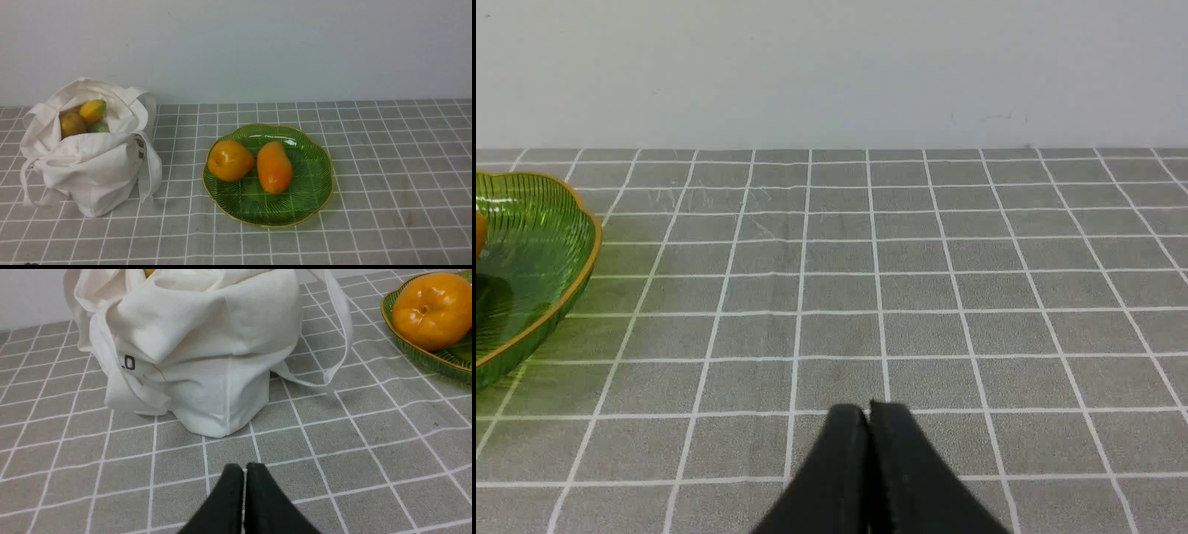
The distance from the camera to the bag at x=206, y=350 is 24.5 cm.
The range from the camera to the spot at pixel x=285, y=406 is 34.0 cm.
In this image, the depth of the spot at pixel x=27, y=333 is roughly 52.3 cm.
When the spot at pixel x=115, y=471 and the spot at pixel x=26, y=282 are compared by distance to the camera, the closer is the spot at pixel x=115, y=471.
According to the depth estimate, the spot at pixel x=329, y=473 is 27.4 cm from the camera.
